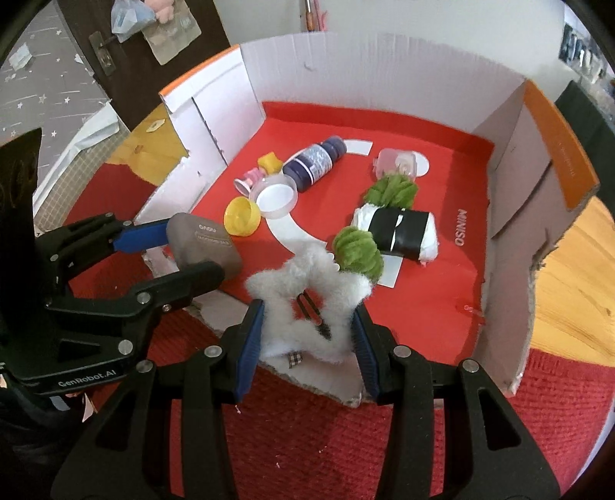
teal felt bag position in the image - teal felt bag not found
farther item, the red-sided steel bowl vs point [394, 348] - no red-sided steel bowl visible
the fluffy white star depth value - 4.9 inches
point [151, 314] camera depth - 3.6 inches
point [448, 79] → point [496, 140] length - 2.7 inches
